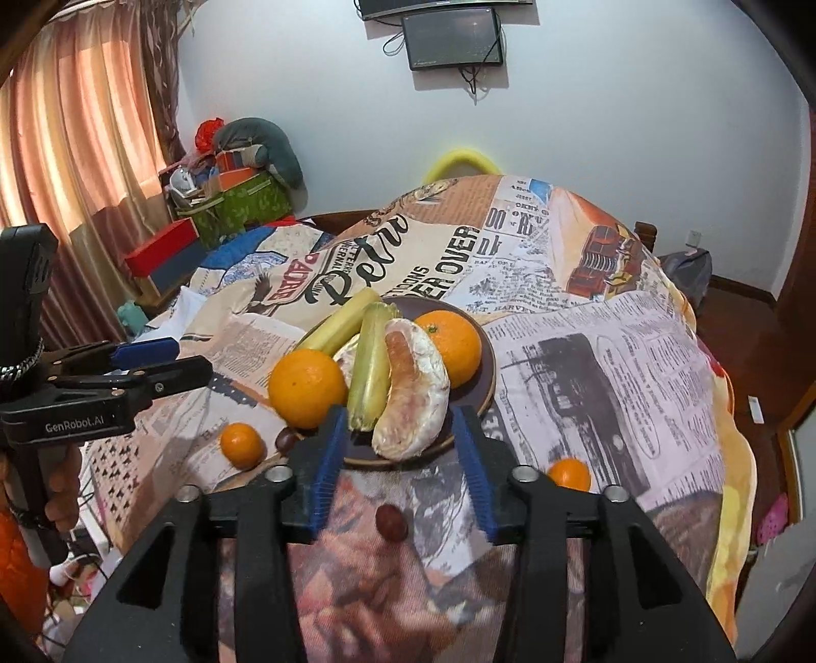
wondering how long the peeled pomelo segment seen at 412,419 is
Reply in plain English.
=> It's about 9 cm long.
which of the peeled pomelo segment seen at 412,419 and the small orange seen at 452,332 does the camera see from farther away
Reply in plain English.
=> The small orange is further.
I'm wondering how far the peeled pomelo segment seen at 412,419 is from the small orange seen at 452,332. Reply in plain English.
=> 8 cm
